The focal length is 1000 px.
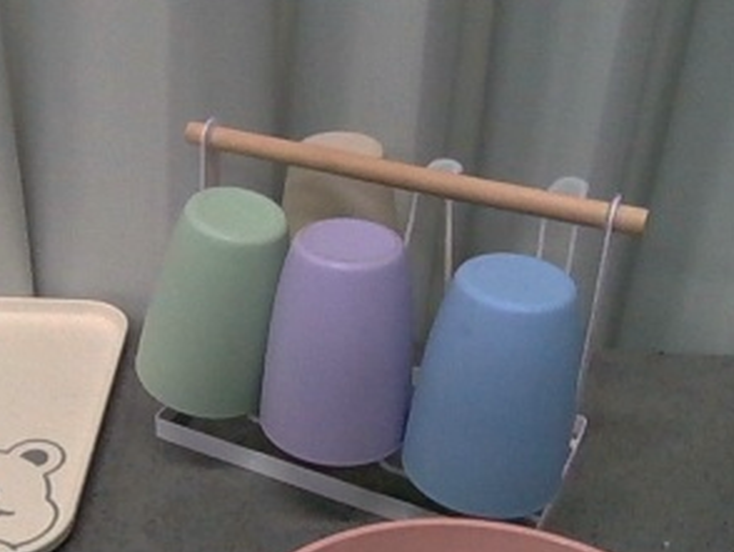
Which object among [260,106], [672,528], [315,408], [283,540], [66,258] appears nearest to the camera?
[315,408]

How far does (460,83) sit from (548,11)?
0.068 metres

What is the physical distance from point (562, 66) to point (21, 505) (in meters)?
0.431

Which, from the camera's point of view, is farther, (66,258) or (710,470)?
(66,258)

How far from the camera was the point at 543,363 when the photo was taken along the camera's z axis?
0.443 m

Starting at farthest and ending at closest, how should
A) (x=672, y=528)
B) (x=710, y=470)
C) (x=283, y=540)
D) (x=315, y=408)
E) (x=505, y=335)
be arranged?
(x=710, y=470) > (x=672, y=528) > (x=283, y=540) > (x=315, y=408) > (x=505, y=335)

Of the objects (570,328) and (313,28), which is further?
(313,28)

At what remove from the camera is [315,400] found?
0.485 metres

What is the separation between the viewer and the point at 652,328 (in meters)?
0.776

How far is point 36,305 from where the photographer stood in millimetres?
698

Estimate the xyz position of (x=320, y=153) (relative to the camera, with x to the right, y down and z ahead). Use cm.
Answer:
(-2.7, -6.7, 55.7)

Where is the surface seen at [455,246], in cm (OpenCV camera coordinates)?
(4.9, -1.6, 59.5)

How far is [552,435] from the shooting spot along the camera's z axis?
0.464 m

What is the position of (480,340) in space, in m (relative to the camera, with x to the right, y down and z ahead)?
(0.048, 0.029, 0.443)

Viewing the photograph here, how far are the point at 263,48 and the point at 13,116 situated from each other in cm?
17.5

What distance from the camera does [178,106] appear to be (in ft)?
2.057

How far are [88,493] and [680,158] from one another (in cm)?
45.9

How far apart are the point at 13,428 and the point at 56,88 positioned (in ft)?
0.739

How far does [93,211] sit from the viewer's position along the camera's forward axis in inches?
26.76

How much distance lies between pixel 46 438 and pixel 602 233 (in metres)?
0.331

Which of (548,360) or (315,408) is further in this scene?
(315,408)

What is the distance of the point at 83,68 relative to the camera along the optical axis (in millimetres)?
630

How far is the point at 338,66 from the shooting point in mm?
663
